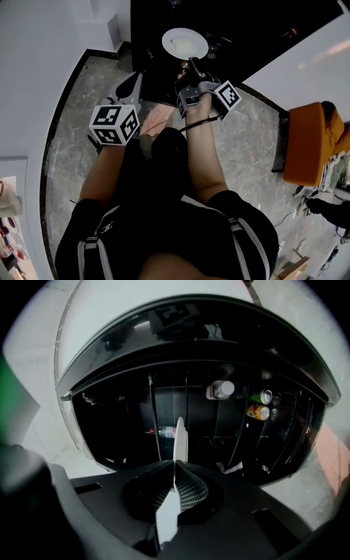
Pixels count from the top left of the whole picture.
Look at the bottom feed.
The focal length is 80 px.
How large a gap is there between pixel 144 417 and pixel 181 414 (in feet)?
0.745

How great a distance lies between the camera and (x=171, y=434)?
0.427 m

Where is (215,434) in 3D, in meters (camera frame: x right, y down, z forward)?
(0.222, 0.078, 0.431)

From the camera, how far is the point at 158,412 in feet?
1.494

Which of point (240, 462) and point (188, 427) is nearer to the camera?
point (240, 462)

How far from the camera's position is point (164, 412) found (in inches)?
17.63

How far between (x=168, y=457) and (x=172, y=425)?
6.98 inches

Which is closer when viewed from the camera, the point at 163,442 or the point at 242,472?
the point at 242,472

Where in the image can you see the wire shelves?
(185, 408)

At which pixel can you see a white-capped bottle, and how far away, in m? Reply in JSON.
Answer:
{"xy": [221, 390], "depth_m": 0.195}

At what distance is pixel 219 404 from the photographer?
0.376m

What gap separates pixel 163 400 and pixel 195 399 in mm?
169

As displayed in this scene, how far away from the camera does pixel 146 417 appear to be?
18.83 inches

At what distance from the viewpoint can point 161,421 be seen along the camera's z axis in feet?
1.545

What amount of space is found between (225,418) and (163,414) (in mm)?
335

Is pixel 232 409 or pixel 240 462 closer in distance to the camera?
pixel 240 462

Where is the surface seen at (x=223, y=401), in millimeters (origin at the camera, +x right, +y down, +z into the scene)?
(233, -98, 366)

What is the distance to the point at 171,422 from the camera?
45.6 centimetres

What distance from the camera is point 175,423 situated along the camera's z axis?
1.488 ft
